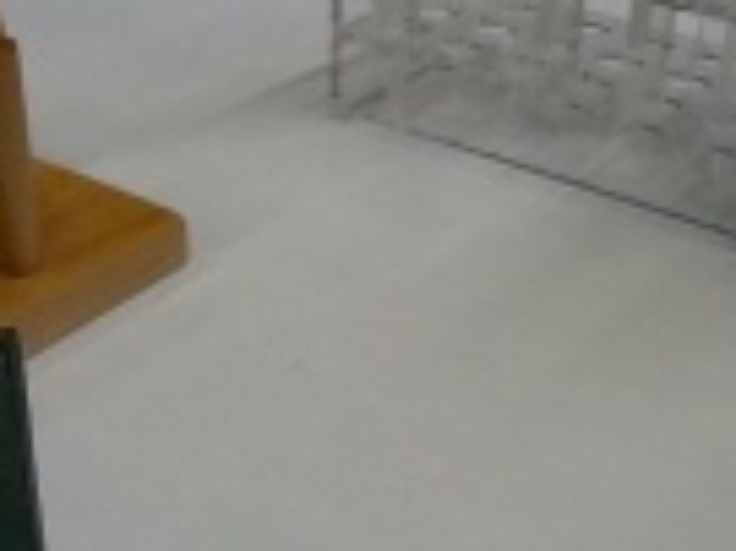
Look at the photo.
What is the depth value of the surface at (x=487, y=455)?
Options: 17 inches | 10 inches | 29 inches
10 inches
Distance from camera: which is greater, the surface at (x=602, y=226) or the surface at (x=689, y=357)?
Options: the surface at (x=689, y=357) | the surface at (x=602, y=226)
the surface at (x=602, y=226)
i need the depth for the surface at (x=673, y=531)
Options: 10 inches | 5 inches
10 inches
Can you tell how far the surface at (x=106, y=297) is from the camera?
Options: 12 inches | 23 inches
12 inches
